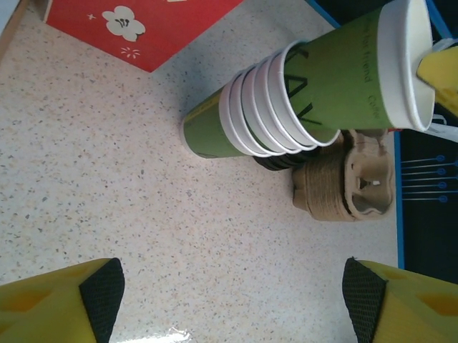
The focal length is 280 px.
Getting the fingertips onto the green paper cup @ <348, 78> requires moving 2.9 inches to the right, 1.8 inches up and 4.6 inches forward.
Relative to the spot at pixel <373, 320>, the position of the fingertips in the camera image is higher.
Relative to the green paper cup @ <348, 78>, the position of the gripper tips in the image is lower.
